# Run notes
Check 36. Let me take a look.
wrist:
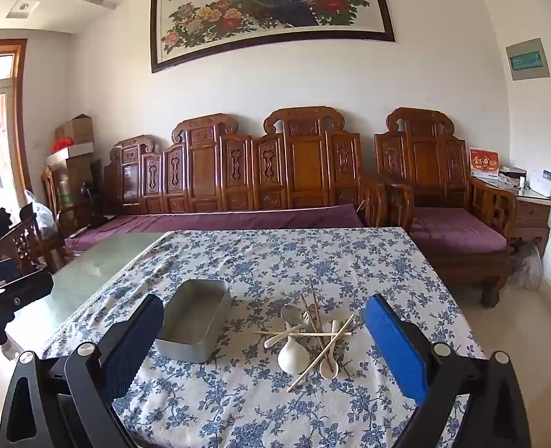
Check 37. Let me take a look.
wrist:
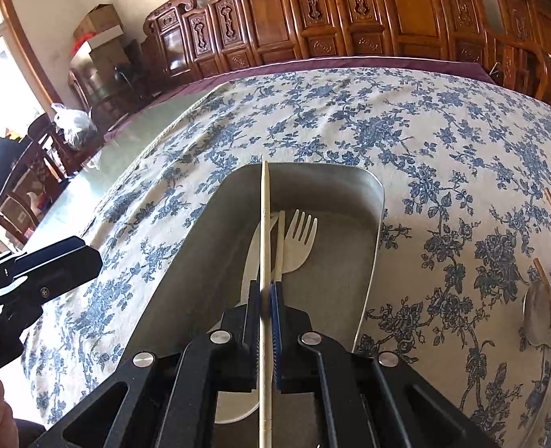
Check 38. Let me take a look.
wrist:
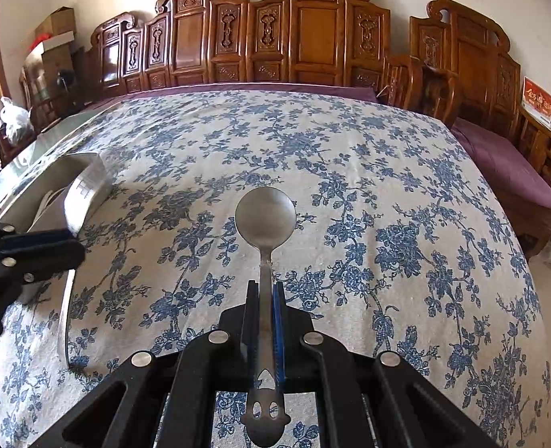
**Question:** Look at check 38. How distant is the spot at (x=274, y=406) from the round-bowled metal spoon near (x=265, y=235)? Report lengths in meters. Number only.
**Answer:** 0.10

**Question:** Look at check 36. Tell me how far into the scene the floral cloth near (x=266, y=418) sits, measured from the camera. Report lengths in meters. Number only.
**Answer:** 0.28

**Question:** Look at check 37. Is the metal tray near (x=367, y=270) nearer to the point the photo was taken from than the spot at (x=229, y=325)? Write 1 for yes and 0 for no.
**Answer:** 0

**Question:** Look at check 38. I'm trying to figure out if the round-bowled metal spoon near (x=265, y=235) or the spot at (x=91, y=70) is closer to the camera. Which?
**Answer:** round-bowled metal spoon near (x=265, y=235)

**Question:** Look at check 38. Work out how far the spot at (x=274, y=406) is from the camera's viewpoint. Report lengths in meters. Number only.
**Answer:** 0.07

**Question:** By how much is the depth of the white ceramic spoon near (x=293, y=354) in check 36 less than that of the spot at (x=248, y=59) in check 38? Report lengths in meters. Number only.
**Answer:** 0.68

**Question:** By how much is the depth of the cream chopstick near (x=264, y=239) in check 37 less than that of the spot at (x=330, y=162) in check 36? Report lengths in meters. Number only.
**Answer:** 1.35

